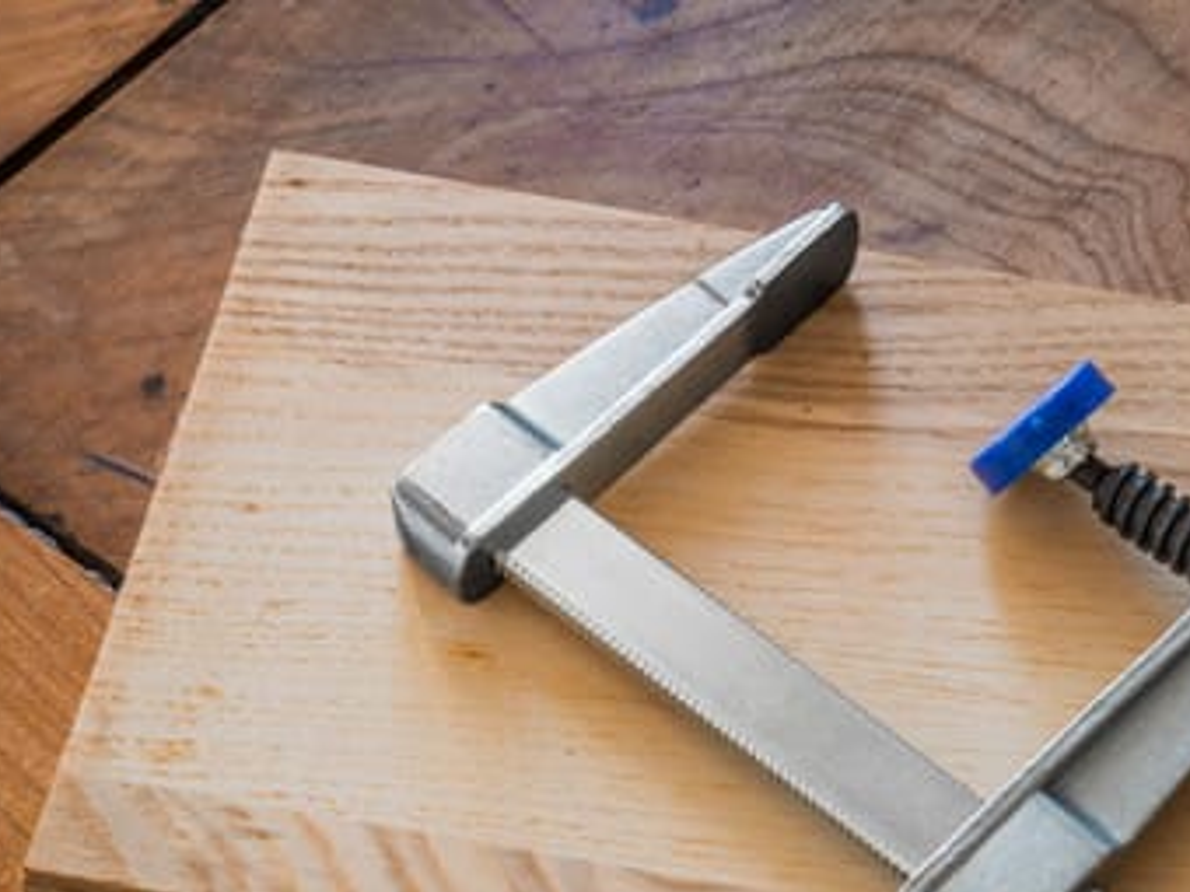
How far away from the viewer does the blue plastic knob seen at (1041,428) sit? Reply in plain English.
Answer: Roughly 71.7 centimetres.
How far away from the viewer does the clamp fixed jaw seen at (610,404) sit? Reply in plain English.
Answer: Roughly 72.8 centimetres.
How far away from the viewer does the point at (393,501) sit? Reply in plain English.
Answer: Roughly 72.3 centimetres.
How far away from the viewer does the point at (1174,683) sit? Reply in plain English.
Answer: Roughly 69.2 centimetres.
